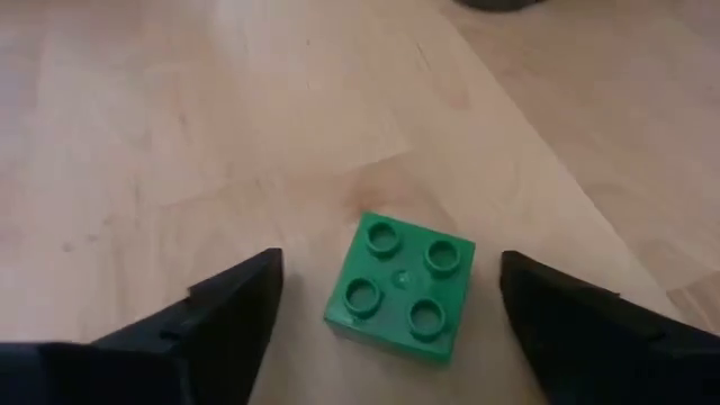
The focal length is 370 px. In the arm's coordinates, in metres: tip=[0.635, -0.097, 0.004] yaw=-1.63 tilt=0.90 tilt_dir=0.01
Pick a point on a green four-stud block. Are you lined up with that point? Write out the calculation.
Green four-stud block: pixel (401, 289)
Going straight down, the gripper lands at: (396, 269)
Error right in the picture ≈ 0.001 m
Error up in the picture ≈ -0.013 m
Picture right, in the arm's axes = (cos(yaw), sin(yaw)) = (cos(-1.63), sin(-1.63)) = (-0.059, -0.998)
Picture up, in the arm's axes = (-sin(yaw), cos(yaw)) = (0.998, -0.059)
Move = error right · picture right + error up · picture up = 0.001 · (-0.059, -0.998) + (-0.013) · (0.998, -0.059) = (-0.013, 0.000) m
Goal = tip + move = (0.635, -0.097) + (-0.013, 0.000) = (0.622, -0.097) m
Length of the move = √((-0.013)² + 0.000²) = 0.013 m
Lined up (within 0.02 m)? 0.013 < 0.02, so yes
